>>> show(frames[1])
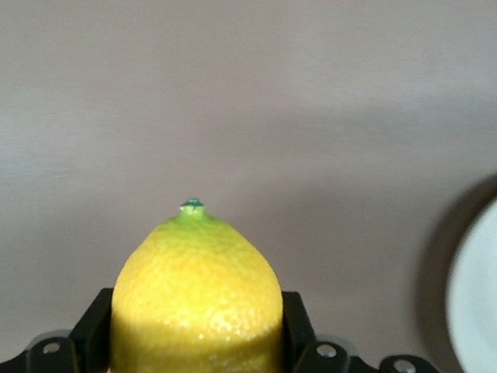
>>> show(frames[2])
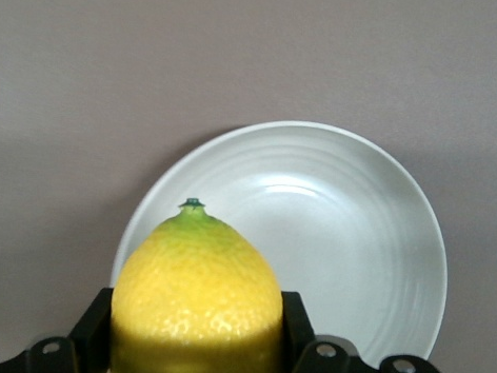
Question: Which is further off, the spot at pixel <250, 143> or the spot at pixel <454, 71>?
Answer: the spot at pixel <454, 71>

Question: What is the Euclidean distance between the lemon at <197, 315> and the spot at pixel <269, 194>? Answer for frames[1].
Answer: 18.8 centimetres

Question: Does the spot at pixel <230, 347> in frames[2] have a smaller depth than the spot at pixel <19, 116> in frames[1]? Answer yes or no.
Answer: yes

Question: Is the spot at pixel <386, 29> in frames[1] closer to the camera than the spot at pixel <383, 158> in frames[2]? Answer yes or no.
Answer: no

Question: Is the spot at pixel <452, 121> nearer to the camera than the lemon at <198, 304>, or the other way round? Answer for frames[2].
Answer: the lemon at <198, 304>

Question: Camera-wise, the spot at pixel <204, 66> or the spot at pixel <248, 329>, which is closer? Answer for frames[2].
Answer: the spot at pixel <248, 329>

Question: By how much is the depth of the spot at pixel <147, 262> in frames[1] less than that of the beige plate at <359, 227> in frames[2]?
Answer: 13.2 centimetres

